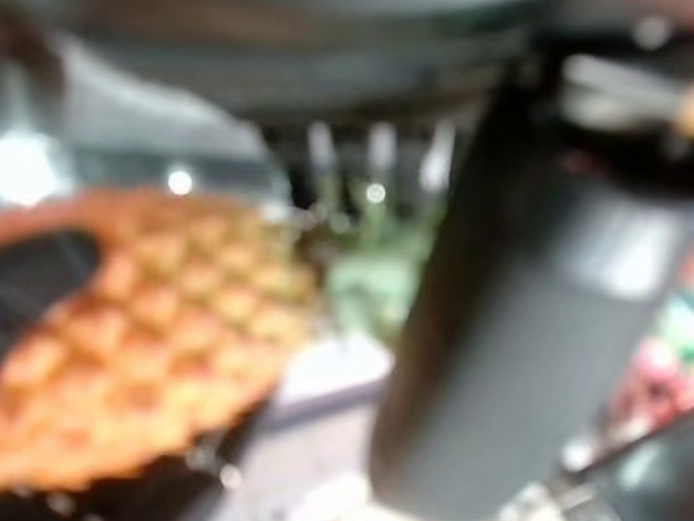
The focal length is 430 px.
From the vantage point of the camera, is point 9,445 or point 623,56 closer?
point 623,56

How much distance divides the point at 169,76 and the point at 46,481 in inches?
5.07

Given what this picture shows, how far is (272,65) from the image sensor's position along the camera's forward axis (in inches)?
2.40

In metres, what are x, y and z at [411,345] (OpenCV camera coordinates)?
(0.011, 0.014, 0.072)

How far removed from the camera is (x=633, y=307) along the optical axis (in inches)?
1.93

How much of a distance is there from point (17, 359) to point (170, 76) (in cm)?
9.7

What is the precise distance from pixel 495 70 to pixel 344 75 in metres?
0.022

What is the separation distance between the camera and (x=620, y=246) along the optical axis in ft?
0.146

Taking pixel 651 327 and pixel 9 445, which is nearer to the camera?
pixel 651 327

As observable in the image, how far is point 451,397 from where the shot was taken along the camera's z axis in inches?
2.59

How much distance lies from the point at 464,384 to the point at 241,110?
0.059m

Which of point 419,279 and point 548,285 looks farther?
point 419,279

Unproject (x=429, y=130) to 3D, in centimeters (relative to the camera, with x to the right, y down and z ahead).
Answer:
(2.1, -3.3, 10.9)

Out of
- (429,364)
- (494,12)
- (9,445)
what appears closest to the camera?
(494,12)

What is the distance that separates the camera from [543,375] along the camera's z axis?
5.8cm

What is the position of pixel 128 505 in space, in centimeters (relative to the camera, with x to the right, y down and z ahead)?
(-7.4, 8.3, 15.5)

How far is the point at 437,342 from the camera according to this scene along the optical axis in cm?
6.5

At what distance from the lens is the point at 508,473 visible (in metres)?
0.072

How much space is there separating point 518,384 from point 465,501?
35 millimetres

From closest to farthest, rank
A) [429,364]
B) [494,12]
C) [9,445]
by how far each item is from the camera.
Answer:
[494,12]
[429,364]
[9,445]

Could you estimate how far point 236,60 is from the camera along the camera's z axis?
2.40 inches

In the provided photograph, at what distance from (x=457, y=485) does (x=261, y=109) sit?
2.99 inches

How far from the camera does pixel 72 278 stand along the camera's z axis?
120mm
